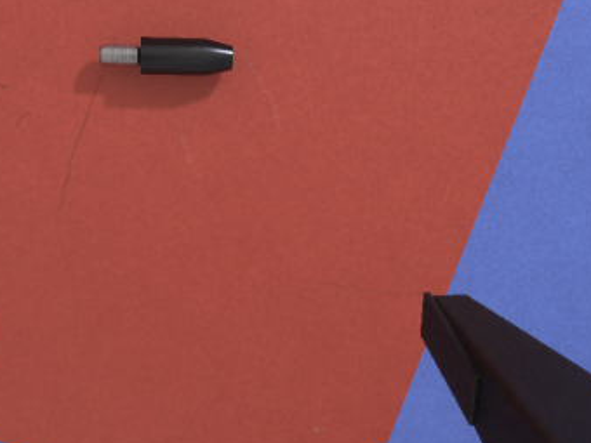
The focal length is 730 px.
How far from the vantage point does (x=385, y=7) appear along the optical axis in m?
0.20

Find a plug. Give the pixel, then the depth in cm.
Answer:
(171, 56), 18.3 cm

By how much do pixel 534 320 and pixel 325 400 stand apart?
6.6 cm

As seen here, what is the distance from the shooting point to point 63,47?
18.7 cm

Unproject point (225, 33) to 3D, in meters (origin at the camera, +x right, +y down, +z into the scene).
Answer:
(-0.019, -0.051, 0.195)

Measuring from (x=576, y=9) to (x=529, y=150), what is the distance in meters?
0.04

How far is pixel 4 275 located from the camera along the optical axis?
0.639 feet

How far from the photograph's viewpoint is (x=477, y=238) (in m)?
0.22

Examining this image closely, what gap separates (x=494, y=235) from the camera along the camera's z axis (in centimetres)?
22.3

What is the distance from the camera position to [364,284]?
0.709ft

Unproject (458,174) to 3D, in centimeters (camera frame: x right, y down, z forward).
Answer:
(4.6, -1.4, 21.6)

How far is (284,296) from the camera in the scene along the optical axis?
0.21m

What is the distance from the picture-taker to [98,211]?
0.646ft
